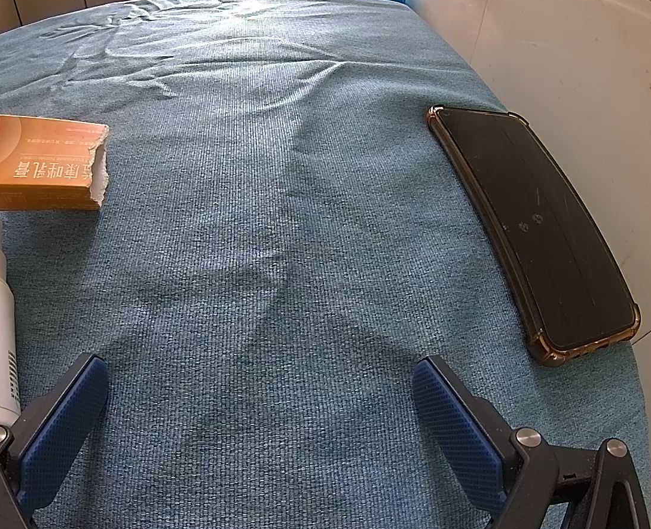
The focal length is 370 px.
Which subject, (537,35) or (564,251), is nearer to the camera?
(564,251)

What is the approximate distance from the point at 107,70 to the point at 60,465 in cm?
27.1

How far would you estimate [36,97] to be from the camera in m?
0.19

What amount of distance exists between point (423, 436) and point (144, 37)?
0.35 meters

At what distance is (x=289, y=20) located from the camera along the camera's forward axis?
293mm

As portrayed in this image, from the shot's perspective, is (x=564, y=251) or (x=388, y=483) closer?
(x=388, y=483)

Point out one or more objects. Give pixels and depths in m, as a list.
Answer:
- phone (533, 228): 0.157 m
- blue cloth (266, 137): 0.179 m

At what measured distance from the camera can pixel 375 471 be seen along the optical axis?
9.9cm

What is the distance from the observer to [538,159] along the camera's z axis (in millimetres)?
189

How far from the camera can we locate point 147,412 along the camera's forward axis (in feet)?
0.32

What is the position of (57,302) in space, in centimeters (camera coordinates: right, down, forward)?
(-10.1, 1.6, 11.2)

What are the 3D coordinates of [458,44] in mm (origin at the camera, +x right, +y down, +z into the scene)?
(239, -357, 504)

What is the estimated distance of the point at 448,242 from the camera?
0.509 ft

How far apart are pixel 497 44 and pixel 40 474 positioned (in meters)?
0.58

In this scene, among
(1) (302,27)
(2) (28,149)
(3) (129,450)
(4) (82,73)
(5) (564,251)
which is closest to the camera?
(3) (129,450)

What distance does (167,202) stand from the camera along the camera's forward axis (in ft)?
0.48

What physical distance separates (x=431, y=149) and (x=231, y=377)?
15.9cm

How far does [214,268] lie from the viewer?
132mm
